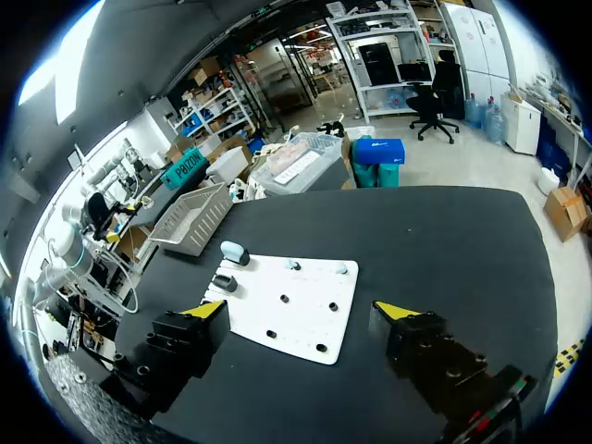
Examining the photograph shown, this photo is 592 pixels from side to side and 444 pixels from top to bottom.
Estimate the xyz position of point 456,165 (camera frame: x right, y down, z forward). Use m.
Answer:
(1.437, -0.619, 1.287)

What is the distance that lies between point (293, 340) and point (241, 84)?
11.755 feet

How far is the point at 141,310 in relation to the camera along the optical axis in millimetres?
449

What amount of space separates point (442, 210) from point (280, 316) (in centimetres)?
33.5

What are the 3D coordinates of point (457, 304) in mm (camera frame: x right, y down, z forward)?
(209, 96, 183)

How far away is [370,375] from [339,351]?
0.054 meters

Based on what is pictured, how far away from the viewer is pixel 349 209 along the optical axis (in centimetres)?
38.2

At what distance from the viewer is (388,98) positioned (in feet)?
7.179

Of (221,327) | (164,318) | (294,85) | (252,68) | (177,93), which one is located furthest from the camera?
(294,85)

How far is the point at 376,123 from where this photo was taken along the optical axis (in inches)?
94.90

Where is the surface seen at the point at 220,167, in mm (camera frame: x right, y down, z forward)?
(-737, -598, 1633)

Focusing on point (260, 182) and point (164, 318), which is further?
point (260, 182)

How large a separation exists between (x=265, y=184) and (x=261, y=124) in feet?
10.176

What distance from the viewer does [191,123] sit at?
11.733 ft

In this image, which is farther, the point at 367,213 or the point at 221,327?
the point at 367,213

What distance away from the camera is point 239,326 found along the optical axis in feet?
0.953

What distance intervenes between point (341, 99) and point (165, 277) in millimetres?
4780

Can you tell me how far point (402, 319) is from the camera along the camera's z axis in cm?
7.0

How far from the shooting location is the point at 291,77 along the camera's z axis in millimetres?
4124

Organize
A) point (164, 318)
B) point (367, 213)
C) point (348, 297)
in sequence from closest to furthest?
point (164, 318), point (348, 297), point (367, 213)

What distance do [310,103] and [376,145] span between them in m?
4.442

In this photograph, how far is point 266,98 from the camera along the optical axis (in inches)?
123.44

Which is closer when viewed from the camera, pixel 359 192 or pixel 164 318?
pixel 164 318
